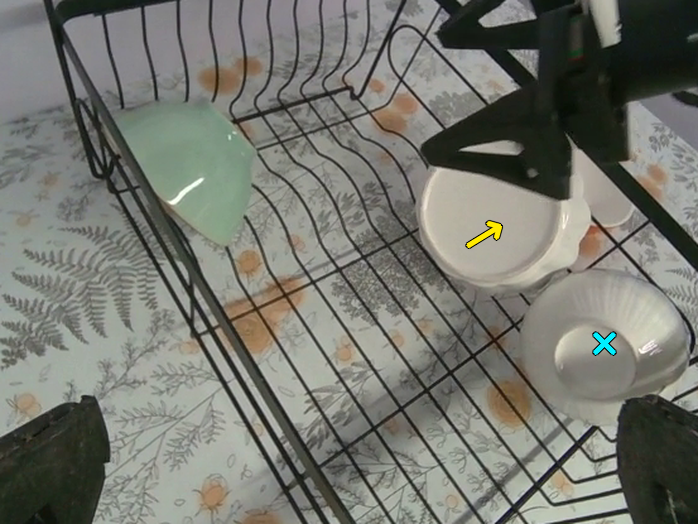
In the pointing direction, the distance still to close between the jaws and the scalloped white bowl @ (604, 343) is 23.1 centimetres.
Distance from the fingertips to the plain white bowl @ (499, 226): 34.7 centimetres.
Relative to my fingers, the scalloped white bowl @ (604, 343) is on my right.
